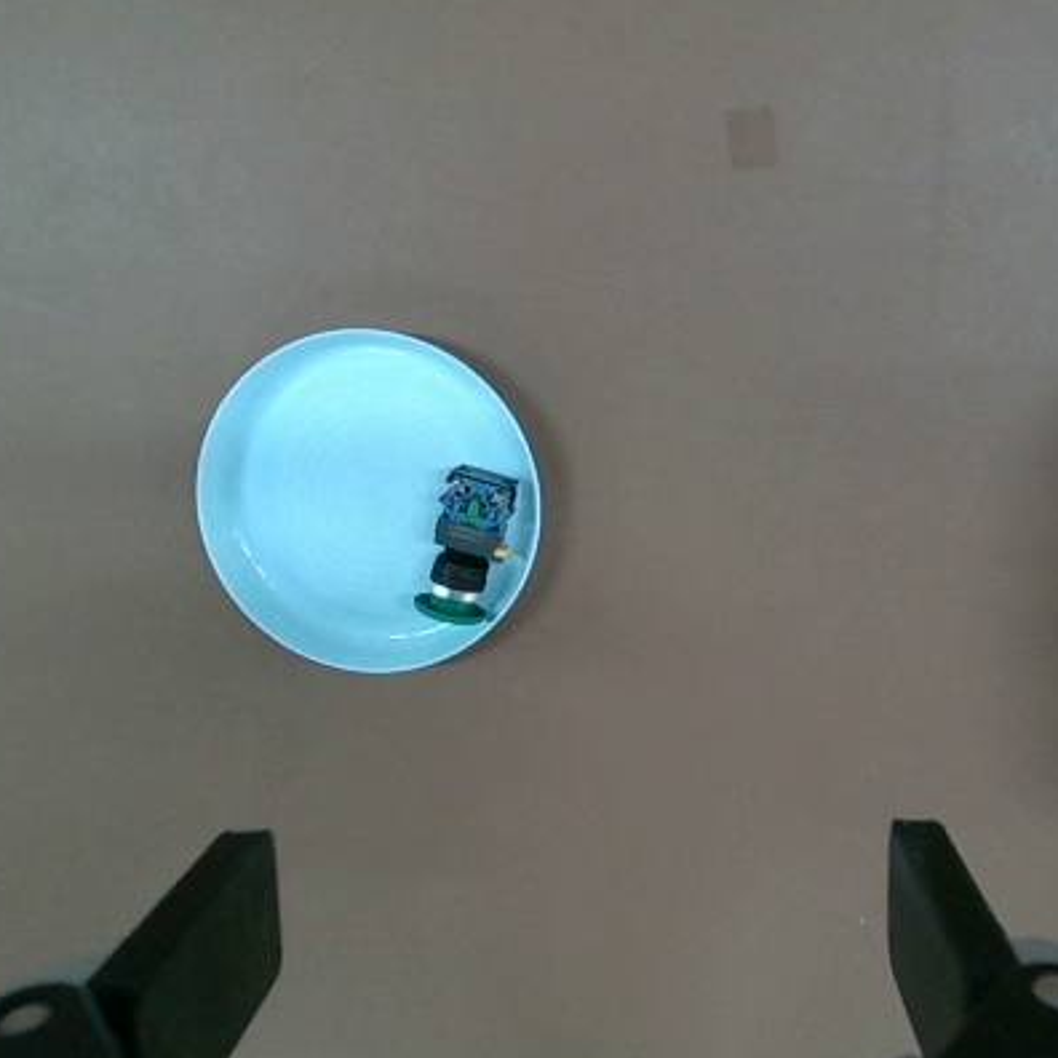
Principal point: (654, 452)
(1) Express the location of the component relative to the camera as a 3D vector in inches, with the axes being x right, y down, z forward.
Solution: (-3.8, 1.8, 20.8)
